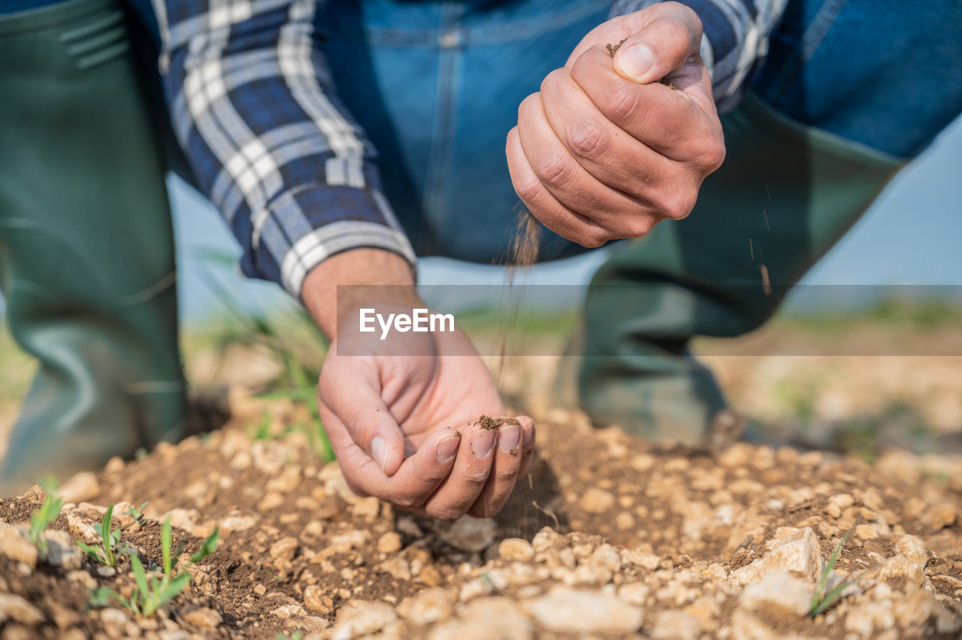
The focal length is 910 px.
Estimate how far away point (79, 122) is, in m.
0.765
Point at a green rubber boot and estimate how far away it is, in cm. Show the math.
Location: (715, 272)
Endpoints: (591, 419), (831, 137)
Size in pixels = √((831 − 591)² + (419 − 137)²) = 370 px
Actual size ≈ 35.4 cm
Distance from the camera = focal length × actual size / size in pixels = 910 × 35.4 / 370 = 87.1 cm
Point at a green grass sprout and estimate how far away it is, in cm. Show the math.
Location: (150, 582)
Endpoints: (92, 605), (219, 530)
Size in pixels = √((219 − 92)² + (605 − 530)²) = 147 px
Actual size ≈ 7.3 cm
Distance from the camera = focal length × actual size / size in pixels = 910 × 7.3 / 147 = 45.2 cm
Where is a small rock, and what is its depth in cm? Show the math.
Location: (585, 612)
Endpoints: (528, 608), (642, 618)
Size in pixels = √((642 − 528)² + (618 − 608)²) = 114 px
Actual size ≈ 5.3 cm
Distance from the camera = focal length × actual size / size in pixels = 910 × 5.3 / 114 = 42.3 cm
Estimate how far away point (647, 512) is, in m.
0.685
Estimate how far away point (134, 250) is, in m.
0.812
